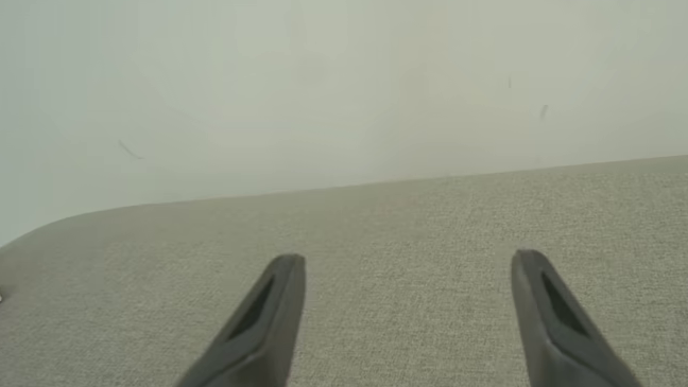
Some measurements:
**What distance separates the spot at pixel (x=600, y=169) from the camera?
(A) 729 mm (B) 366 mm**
B

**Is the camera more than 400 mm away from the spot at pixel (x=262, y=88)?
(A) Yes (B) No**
A

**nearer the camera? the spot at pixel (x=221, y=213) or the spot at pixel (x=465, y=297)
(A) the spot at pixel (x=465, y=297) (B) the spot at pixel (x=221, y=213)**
A

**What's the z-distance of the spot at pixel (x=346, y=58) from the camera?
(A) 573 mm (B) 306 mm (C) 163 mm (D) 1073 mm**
A

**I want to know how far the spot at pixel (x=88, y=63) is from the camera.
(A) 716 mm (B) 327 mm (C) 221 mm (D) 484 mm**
A

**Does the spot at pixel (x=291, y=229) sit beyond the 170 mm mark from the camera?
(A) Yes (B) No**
A

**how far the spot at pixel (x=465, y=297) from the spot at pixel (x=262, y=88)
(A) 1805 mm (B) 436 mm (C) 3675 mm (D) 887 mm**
B

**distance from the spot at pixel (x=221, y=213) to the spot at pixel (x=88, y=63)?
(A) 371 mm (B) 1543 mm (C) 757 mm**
A

